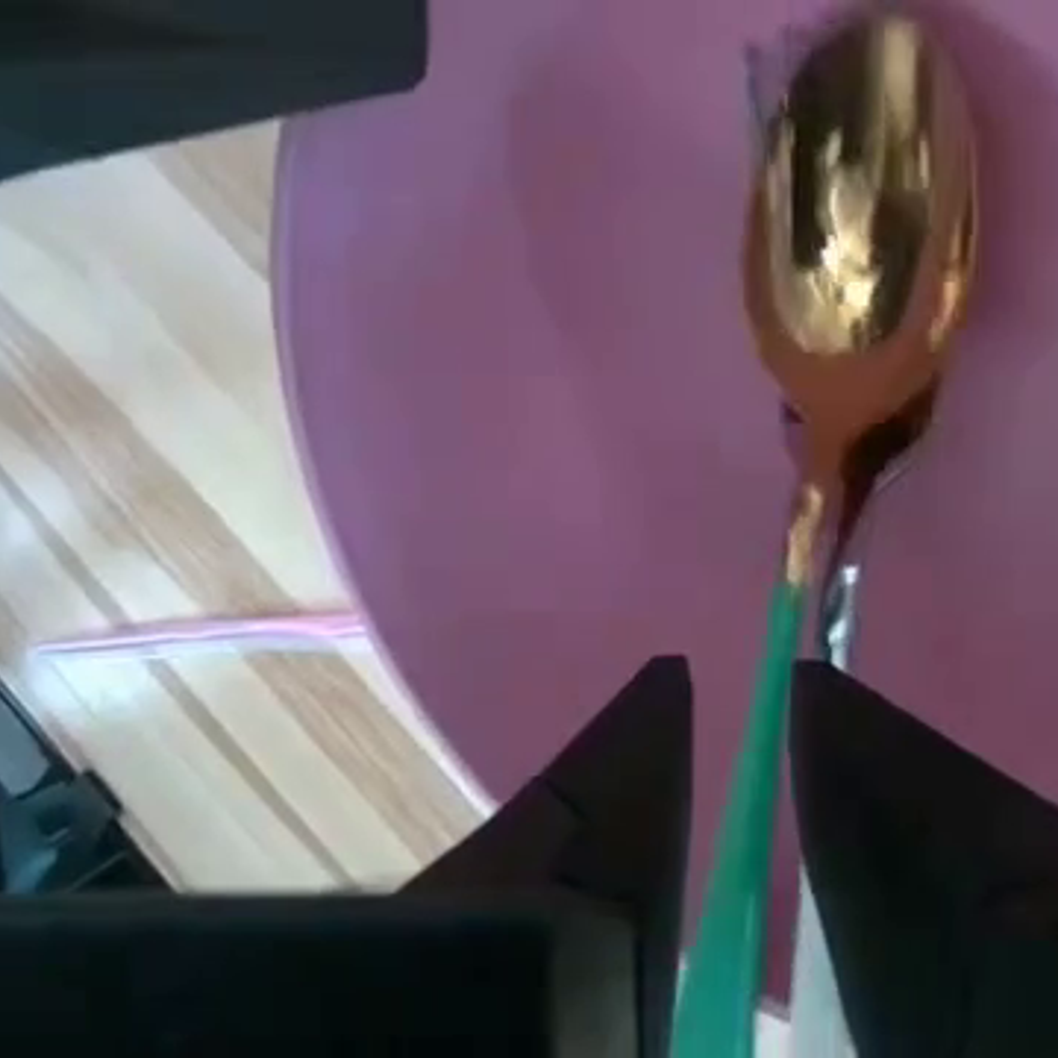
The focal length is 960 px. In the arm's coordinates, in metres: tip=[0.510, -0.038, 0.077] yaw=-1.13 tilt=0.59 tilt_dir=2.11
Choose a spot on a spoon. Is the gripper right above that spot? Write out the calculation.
Spoon: at (862, 210)
Going straight down, the gripper lands at: (937, 506)
Gap right in the picture ≈ -0.007 m
Gap up in the picture ≈ 0.049 m
Picture right, in the arm's axes = (cos(yaw), sin(yaw)) = (cos(-1.13), sin(-1.13)) = (0.427, -0.904)
Picture up, in the arm's axes = (-sin(yaw), cos(yaw)) = (0.904, 0.427)
Move = gap right · picture right + gap up · picture up = -0.007 · (0.427, -0.904) + 0.049 · (0.904, 0.427) = (0.041, 0.027) m
Target = tip + move = (0.510, -0.038) + (0.041, 0.027) = (0.551, -0.011) m
Distance to move = √(0.041² + 0.027²) = 0.049 m
Lined up (within 0.02 m)? 0.049 ≥ 0.02, so no
